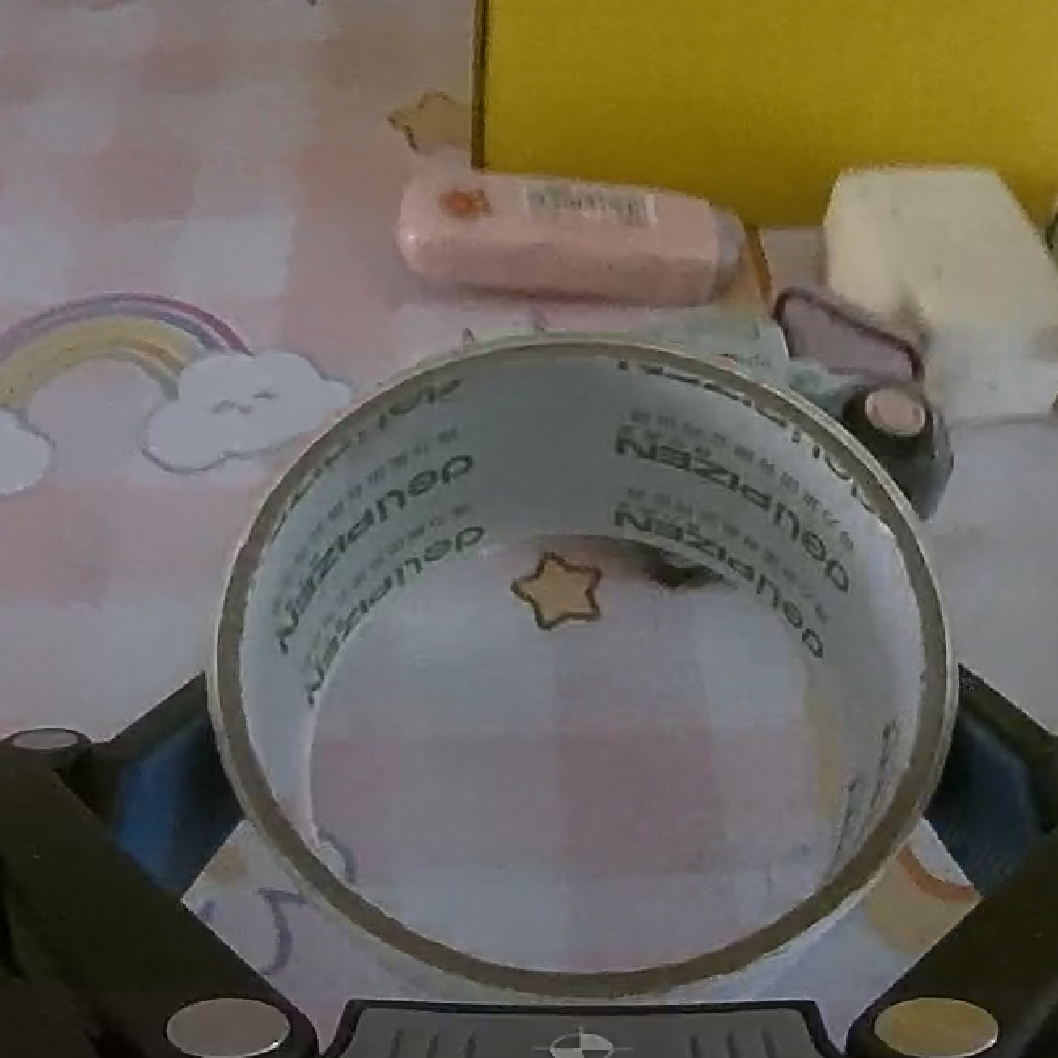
If a cloth is pulled across the picture starting from the left edge, which gets covered first: the pink eraser or the white block at (956,272)? Answer: the pink eraser
Consider two statements: the pink eraser is to the right of the white block at (956,272), and the pink eraser is to the left of the white block at (956,272). Which statement fails, the second claim or the first claim? Answer: the first claim
